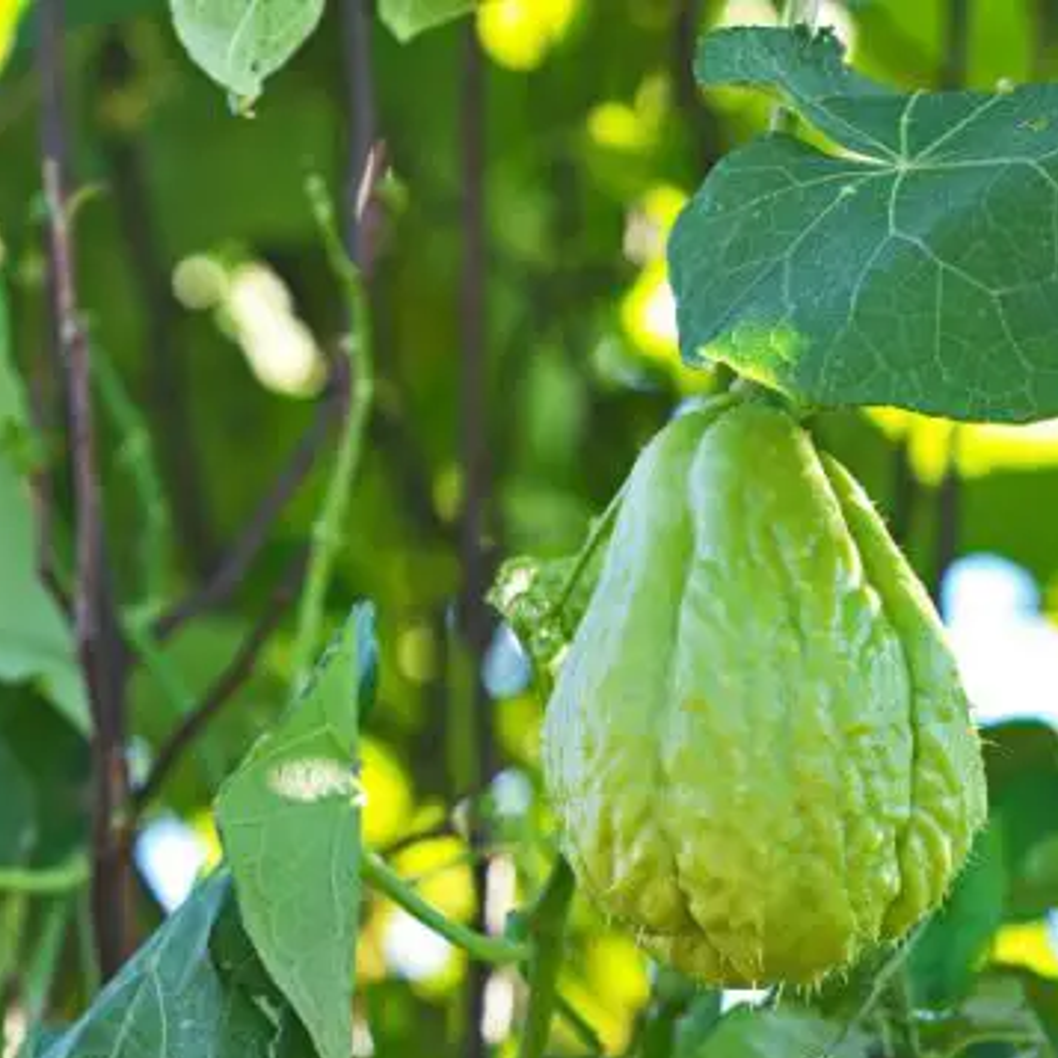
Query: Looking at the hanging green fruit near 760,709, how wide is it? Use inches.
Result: About 3.6 in.
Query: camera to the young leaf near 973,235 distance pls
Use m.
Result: About 1.099 m from the camera.
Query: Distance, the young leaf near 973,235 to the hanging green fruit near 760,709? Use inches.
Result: I get 4.5 in.
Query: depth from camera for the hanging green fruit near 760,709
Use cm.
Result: Estimated at 108.1 cm.
